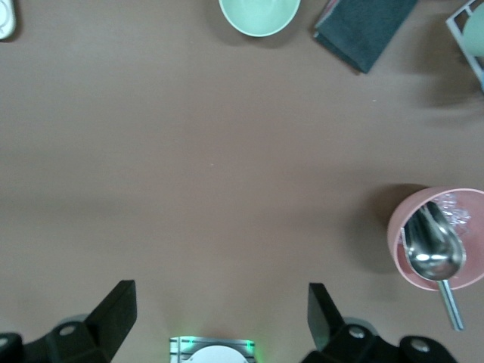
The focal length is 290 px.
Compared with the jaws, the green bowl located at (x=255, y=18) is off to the right.
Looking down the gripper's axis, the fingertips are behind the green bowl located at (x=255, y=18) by 342 millimeters.
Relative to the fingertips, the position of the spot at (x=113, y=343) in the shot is lower.
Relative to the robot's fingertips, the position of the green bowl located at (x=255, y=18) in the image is higher.
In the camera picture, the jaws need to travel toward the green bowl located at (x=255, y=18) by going up.
